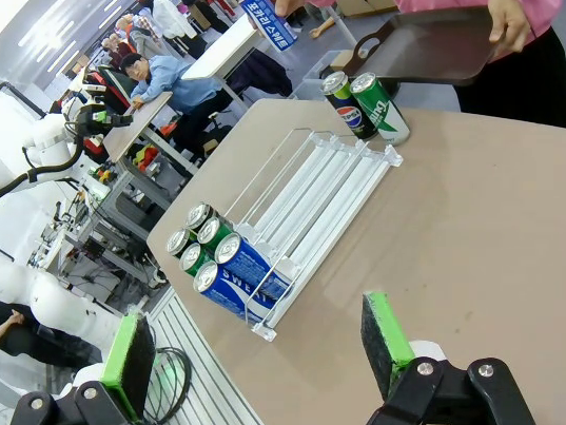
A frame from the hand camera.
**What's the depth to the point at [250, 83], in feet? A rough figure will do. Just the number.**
10

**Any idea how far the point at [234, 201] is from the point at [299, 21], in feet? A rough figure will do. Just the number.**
15

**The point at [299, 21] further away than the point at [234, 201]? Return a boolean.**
true

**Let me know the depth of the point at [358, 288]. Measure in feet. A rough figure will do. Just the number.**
2

